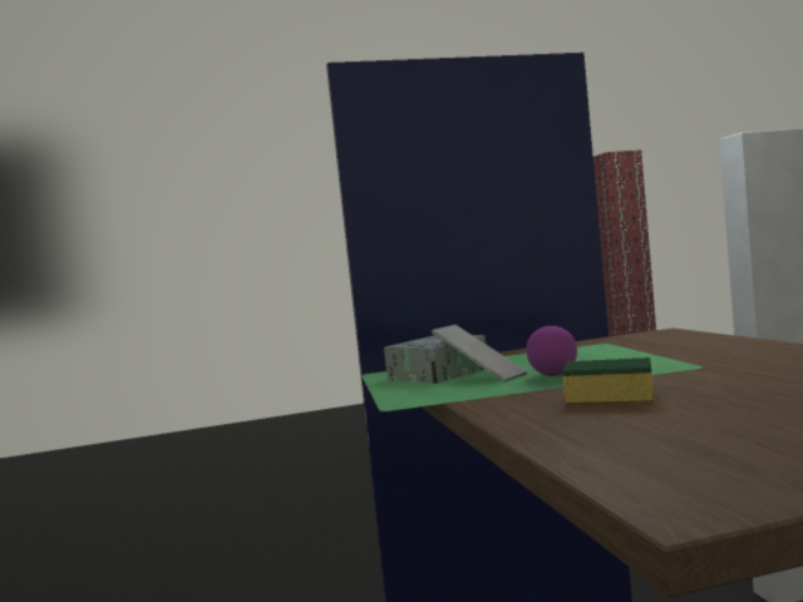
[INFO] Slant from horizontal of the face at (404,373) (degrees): 90
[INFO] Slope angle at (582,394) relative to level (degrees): 90
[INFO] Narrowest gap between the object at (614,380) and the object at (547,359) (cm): 8
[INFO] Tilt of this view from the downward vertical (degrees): 87
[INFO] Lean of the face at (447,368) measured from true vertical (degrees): 0
